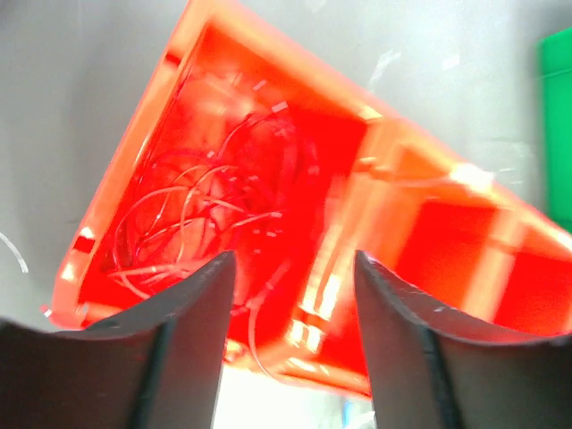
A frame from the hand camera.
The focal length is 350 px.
Please tell me the depth of pixel (325, 125) as seen from the camera.
1: 47.7 cm
2: 104.5 cm
3: 21.7 cm
Answer: 3: 21.7 cm
What is the depth value of pixel (431, 329)?
1: 6.8 cm
2: 19.8 cm
3: 11.6 cm
4: 33.6 cm
Answer: 1: 6.8 cm
Need to know the nearer one: pixel (319, 252) or pixel (143, 258).
1: pixel (143, 258)
2: pixel (319, 252)
Answer: 2: pixel (319, 252)
From where this photo was taken, how far away is pixel (472, 135)?
1: 32.7 cm
2: 63.7 cm
Answer: 1: 32.7 cm
What distance is pixel (412, 89) from the camera at?
1: 12.9 cm
2: 29.6 cm
3: 19.5 cm
4: 8.5 cm
Answer: 2: 29.6 cm
Tell me how far into the scene pixel (121, 117) sits, measured from the camera.
1: 21.6 cm
2: 3.2 cm
3: 6.1 cm
4: 11.5 cm
Answer: 1: 21.6 cm
